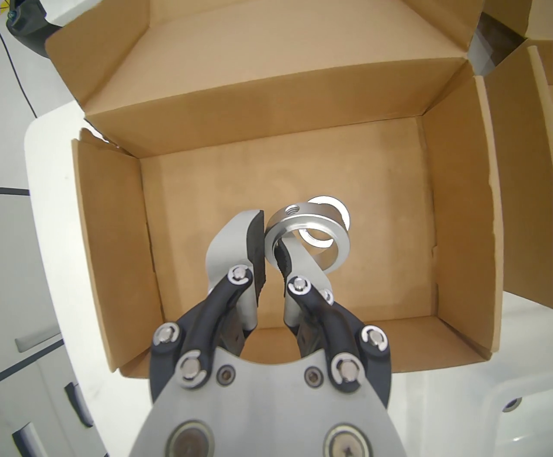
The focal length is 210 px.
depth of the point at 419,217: 20 cm.
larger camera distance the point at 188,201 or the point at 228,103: The point at 188,201.
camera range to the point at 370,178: 20 cm.
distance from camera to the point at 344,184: 21 cm.
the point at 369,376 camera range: 6 cm.
